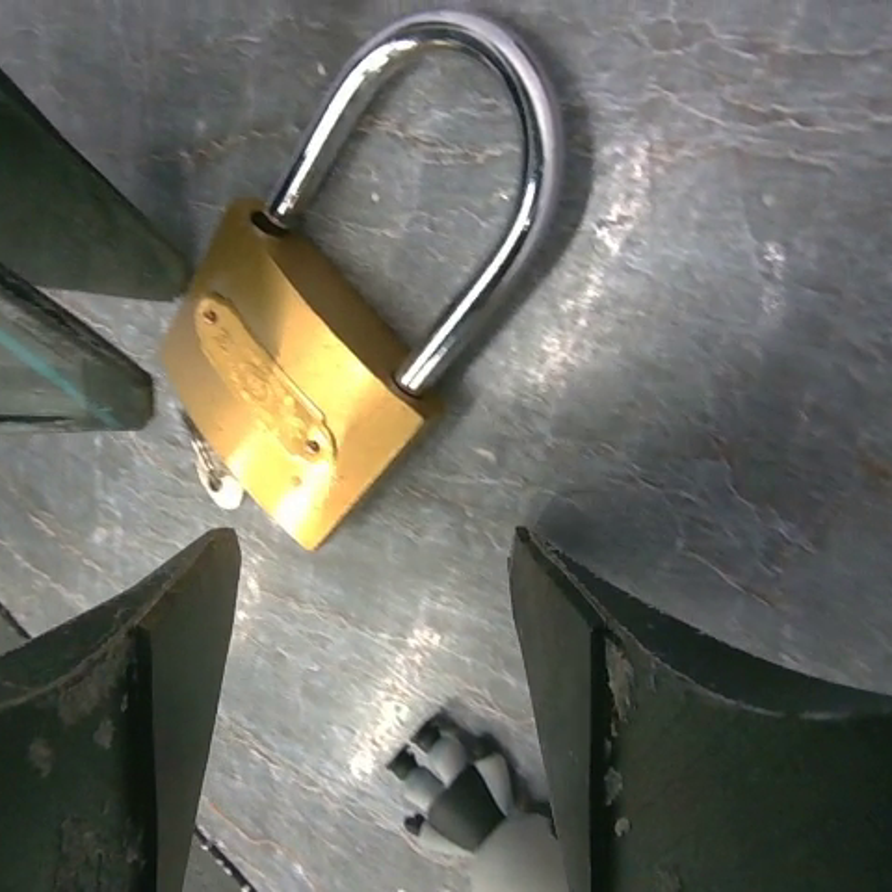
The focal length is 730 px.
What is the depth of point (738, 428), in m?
0.122
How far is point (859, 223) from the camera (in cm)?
10.5
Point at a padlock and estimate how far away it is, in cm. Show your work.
Position in the image: (296, 381)
Edges: (216, 452), (536, 61)
Apparent span = √((536 − 216)² + (452 − 61)²) = 505 px
Physical span ≈ 11.0 cm
Distance = focal length × physical span / apparent span = 730 × 11.0 / 505 = 15.9 cm
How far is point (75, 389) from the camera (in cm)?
13.8
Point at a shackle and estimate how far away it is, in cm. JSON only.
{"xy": [465, 32], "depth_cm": 13.0}
